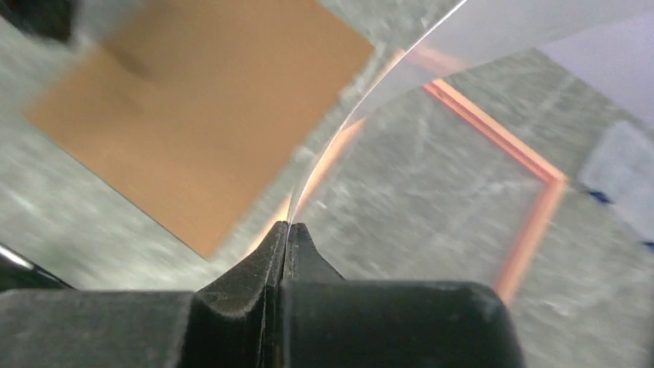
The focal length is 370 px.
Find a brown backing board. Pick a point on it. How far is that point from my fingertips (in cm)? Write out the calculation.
Where the fingertips would meet: pixel (290, 230), depth: about 14.9 cm
Brown backing board: pixel (184, 112), depth: about 50.9 cm
Ahead = object depth - fingertip depth = 50.9 - 14.9 = 36.0 cm
Right of the fingertips: about -16.0 cm
Down from the fingertips: about -11.7 cm
Distance = sqrt(ahead^2 + right^2 + down^2) = sqrt(36.0^2 + (-16.0)^2 + (-11.7)^2) = 41.1 cm
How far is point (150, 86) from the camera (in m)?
0.507
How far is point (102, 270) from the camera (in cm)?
45.5
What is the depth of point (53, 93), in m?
0.485
